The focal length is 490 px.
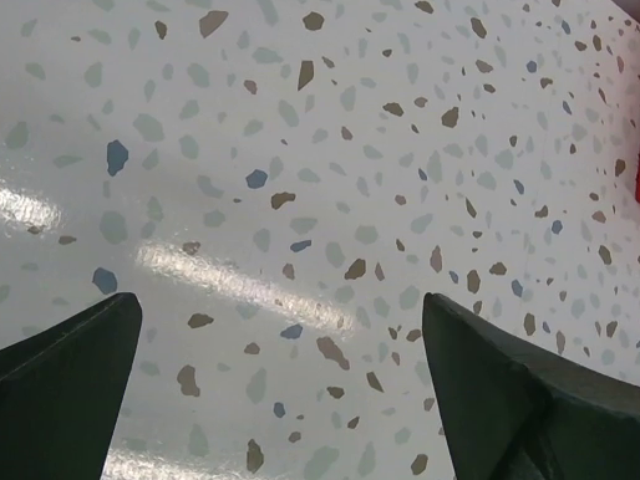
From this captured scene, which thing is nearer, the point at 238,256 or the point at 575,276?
the point at 238,256

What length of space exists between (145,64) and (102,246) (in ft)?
0.387

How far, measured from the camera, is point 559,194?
0.462 m

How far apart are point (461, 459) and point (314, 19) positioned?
1.080 feet

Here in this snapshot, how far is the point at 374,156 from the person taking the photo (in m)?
0.369

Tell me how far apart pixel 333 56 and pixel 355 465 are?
0.961 feet

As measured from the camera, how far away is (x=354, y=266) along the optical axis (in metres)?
0.348

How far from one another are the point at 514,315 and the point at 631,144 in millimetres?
265

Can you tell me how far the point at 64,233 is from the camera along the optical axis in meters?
0.265

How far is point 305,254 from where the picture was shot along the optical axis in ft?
1.089

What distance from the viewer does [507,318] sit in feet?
1.344

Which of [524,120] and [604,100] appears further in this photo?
[604,100]

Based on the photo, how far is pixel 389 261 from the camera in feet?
1.190

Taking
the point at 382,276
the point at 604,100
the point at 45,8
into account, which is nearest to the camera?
the point at 45,8

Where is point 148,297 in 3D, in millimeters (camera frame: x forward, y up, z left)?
(282, -34, 100)

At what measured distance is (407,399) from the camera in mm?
354

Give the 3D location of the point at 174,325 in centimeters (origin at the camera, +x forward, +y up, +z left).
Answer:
(28.7, -5.1, 8.6)

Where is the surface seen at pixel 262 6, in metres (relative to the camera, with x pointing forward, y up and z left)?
(0.341, 0.168, 0.042)

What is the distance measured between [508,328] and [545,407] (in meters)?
0.356

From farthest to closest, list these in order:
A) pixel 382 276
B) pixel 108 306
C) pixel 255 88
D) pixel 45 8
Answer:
pixel 382 276
pixel 255 88
pixel 45 8
pixel 108 306

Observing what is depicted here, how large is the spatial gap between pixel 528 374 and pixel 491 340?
19 millimetres

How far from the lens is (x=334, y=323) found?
0.335m

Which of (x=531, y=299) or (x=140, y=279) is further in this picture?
(x=531, y=299)
